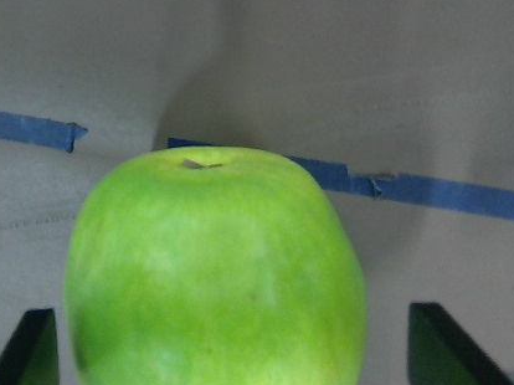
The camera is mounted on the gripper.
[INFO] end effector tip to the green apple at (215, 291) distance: 40 mm
